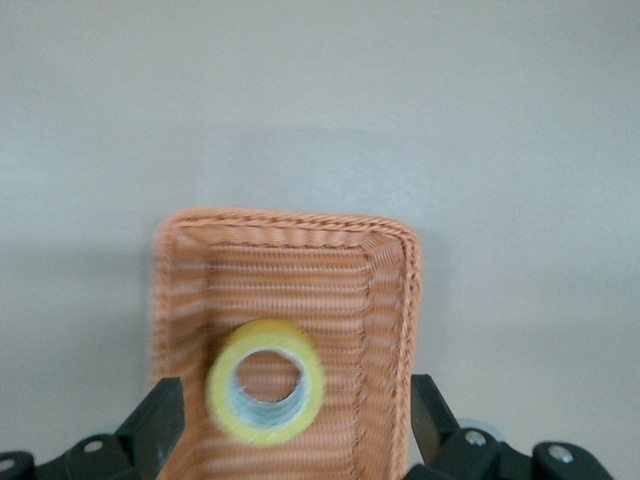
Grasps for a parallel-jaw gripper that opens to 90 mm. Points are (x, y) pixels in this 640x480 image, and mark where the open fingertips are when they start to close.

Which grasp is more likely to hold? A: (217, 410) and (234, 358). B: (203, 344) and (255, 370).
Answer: B

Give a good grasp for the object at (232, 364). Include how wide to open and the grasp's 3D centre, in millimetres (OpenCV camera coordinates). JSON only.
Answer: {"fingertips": [[203, 369], [246, 372]], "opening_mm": 44, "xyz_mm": [-101, 134, 399]}

